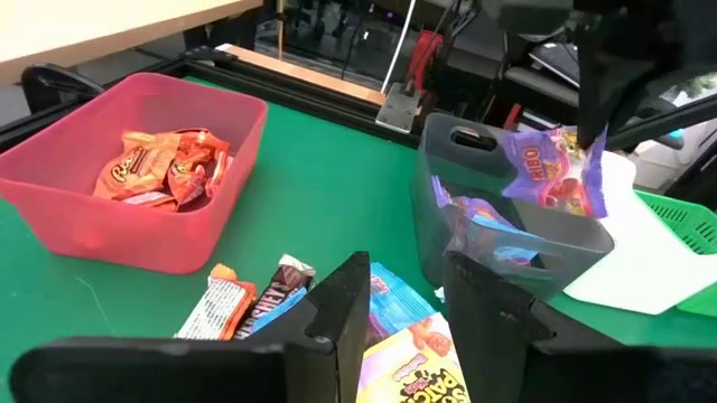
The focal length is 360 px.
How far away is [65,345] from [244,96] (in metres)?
0.346

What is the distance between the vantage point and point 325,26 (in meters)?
2.714

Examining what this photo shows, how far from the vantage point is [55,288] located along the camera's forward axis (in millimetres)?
229

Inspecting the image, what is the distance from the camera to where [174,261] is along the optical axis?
0.250m

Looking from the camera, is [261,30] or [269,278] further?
[261,30]

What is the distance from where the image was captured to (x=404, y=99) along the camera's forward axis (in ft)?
1.911

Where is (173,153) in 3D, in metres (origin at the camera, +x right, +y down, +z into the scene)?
(-0.170, -0.046, 0.324)

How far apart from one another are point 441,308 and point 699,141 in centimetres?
324.9

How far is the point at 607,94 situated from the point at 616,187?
0.934 feet

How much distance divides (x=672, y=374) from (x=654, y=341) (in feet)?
1.289

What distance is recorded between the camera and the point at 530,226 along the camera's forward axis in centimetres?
39.4

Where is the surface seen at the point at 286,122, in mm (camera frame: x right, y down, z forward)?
(-98, -107, 471)

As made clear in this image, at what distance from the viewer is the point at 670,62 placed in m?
0.194

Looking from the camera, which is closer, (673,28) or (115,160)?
(673,28)

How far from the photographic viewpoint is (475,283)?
8.0 cm

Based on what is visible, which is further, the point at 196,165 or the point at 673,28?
the point at 196,165

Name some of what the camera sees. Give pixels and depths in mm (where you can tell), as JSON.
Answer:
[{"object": "clear bin", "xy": [493, 218]}, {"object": "yellow pack", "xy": [412, 375], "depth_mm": 215}, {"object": "purple candy pack", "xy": [555, 168], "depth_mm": 261}]

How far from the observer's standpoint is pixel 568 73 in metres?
0.749
